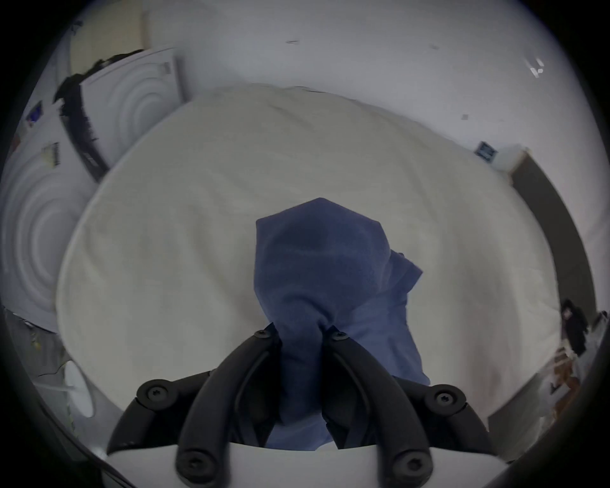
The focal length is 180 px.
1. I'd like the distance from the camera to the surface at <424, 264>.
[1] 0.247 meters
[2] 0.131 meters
[1] 0.247 meters
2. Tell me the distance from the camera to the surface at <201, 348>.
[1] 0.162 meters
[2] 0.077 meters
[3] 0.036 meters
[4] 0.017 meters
[1] 0.162 meters
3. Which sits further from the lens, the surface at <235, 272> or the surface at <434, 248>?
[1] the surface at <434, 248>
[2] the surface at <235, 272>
[1] the surface at <434, 248>
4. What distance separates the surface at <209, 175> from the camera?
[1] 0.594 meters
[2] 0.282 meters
[2] 0.282 meters
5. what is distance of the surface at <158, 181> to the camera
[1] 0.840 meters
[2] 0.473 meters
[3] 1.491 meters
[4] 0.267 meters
[4] 0.267 meters
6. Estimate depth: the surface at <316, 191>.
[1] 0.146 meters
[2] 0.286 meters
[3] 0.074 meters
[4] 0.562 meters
[2] 0.286 meters
